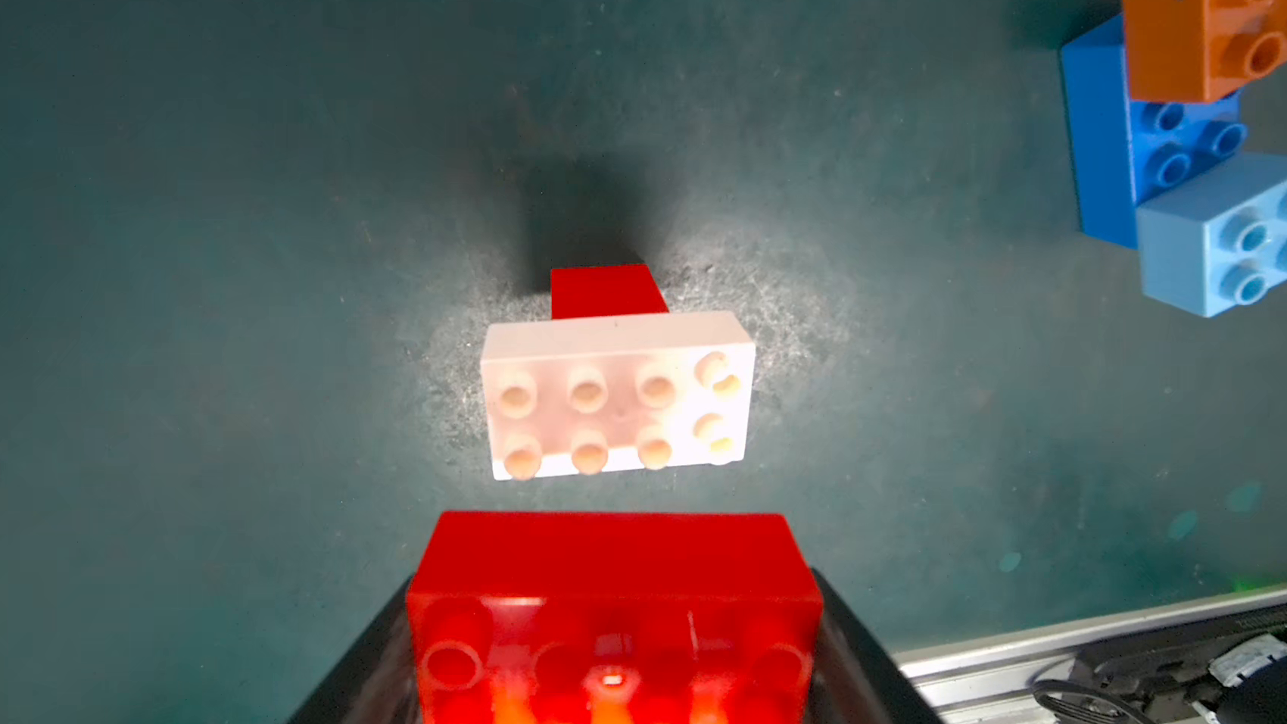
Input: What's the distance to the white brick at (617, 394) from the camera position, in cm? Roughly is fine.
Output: Roughly 11 cm.
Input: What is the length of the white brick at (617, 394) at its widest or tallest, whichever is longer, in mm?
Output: Approximately 59 mm.
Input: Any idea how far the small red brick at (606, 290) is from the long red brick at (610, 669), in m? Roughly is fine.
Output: Approximately 0.09 m.
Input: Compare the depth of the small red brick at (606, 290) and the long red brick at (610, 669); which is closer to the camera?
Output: The long red brick is nearer the lens.
